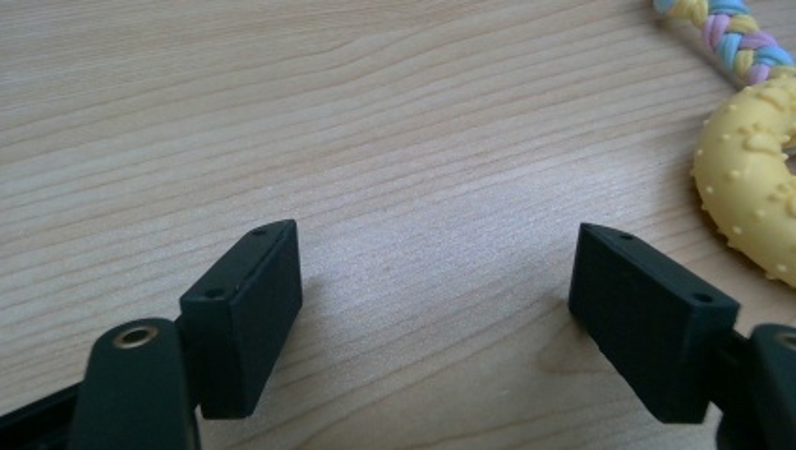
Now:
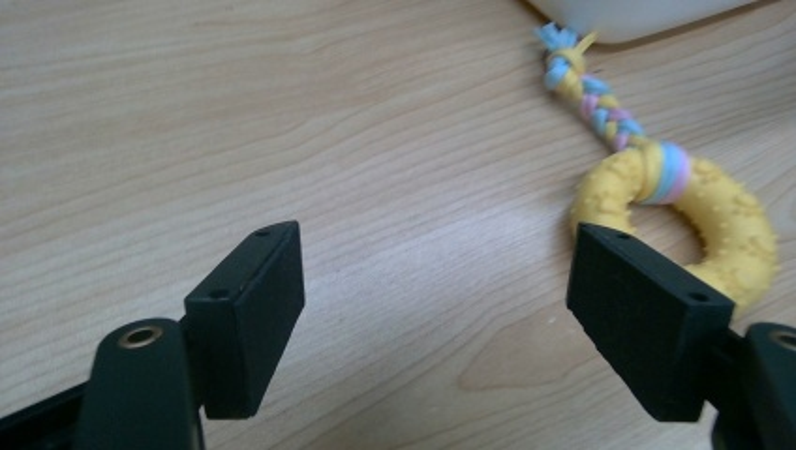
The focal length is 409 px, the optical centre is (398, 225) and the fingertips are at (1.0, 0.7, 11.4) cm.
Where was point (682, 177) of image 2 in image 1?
out of view
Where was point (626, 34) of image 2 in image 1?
out of view
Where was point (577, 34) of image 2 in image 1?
out of view
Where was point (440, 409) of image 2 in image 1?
[512, 393]
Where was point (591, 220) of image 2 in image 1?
[730, 163]
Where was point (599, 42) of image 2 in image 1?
out of view
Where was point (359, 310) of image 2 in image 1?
[410, 258]
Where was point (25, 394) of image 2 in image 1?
out of view
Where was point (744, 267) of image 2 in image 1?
out of view
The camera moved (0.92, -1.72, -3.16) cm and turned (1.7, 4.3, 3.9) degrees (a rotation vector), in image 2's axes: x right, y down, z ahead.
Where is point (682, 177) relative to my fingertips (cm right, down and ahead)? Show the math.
Same point in image 1: out of view, so can't triangulate
Estimated depth ≈ 15.3 cm
Right of the camera = (x - centre x) * depth / focal length = (682 - 398) * 15.3 / 409 = 10.6 cm
Down from the camera = (y - centre y) * depth / focal length = (177 - 225) * 15.3 / 409 = -1.8 cm
Offset = (right, down, depth) - fingertips = (10.6, -1.8, 15.3) - (1.0, 0.7, 11.4) = (9.6, -2.5, 3.9) cm
Between the fingers? no
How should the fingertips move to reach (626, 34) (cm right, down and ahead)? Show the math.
Same point in image 1: out of view, so can't triangulate
Estimated depth ≈ 21.4 cm
Right of the camera ≈ 12.1 cm
Down from the camera ≈ -10.1 cm
Offset = (right, down, depth) - fingertips = (12.1, -10.1, 21.4) - (1.0, 0.7, 11.4) = (11.1, -10.8, 10.0) cm
Between the fingers? no
